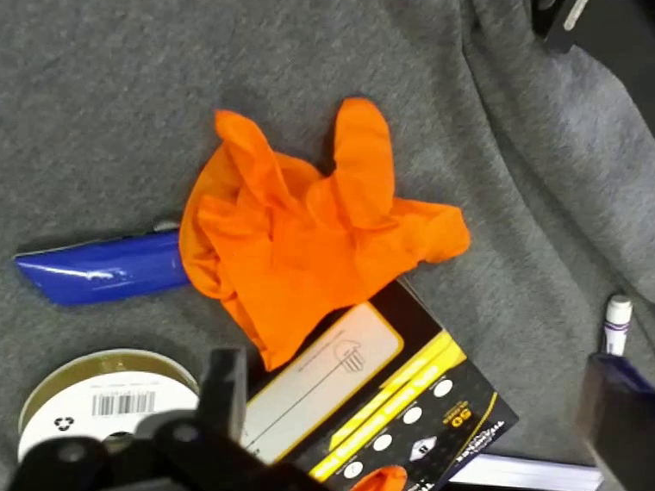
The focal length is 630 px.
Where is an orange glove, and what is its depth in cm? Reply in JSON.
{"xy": [299, 238], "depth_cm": 30.9}
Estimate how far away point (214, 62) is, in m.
0.28
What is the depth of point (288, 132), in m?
0.31
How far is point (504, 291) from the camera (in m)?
0.41
